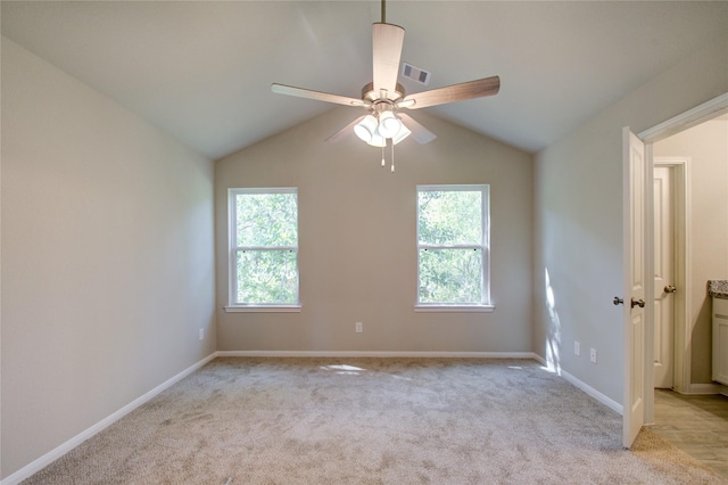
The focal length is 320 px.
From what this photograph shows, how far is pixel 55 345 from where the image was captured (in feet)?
6.18

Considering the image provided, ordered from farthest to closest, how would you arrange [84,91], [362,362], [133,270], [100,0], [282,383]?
[362,362], [282,383], [133,270], [84,91], [100,0]

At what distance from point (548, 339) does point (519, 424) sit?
1401mm

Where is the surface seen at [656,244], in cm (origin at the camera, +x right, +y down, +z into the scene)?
(256, 1, 282)

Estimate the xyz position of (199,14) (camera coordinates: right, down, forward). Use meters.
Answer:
(-0.95, -1.32, 1.86)

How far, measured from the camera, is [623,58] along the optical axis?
2.00 metres

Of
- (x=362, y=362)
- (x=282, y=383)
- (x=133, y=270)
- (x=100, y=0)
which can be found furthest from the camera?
(x=362, y=362)

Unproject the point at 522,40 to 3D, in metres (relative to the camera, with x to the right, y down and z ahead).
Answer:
(1.03, -1.31, 2.10)

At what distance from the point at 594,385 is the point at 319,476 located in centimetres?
234

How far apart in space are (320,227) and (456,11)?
2402mm

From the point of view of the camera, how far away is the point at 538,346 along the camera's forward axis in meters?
3.56

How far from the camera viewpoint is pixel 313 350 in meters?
3.74

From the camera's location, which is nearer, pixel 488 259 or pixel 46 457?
pixel 46 457

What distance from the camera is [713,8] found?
1.58 meters

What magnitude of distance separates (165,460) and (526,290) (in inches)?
141

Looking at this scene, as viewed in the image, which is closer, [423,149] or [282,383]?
[282,383]

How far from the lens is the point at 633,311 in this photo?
198 centimetres

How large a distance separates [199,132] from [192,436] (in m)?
2.57

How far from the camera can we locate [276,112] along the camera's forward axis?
129 inches

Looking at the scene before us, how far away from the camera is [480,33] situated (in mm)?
2158

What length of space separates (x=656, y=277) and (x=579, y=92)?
1.77m

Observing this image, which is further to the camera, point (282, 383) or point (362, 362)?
point (362, 362)

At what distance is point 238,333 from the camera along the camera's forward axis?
3783mm
